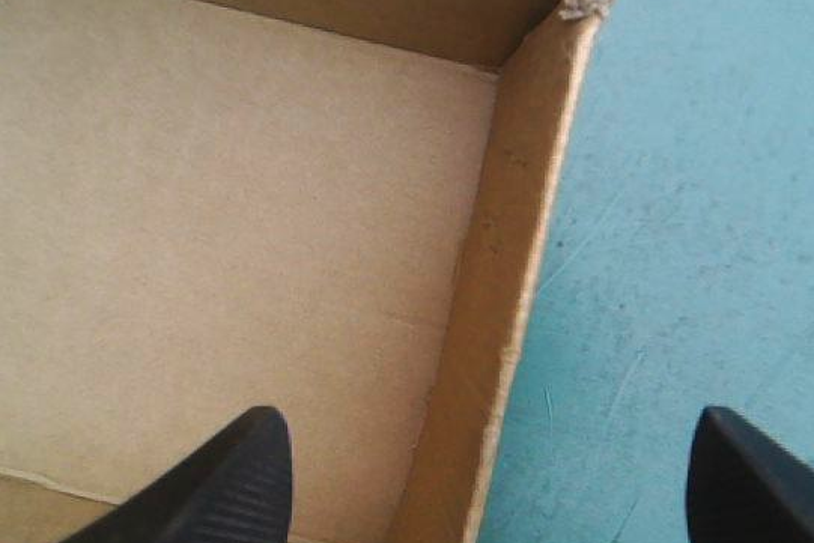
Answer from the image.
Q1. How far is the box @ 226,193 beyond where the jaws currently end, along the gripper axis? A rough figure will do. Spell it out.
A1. One hundred fifty-one millimetres

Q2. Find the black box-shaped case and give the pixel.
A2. Not in this picture

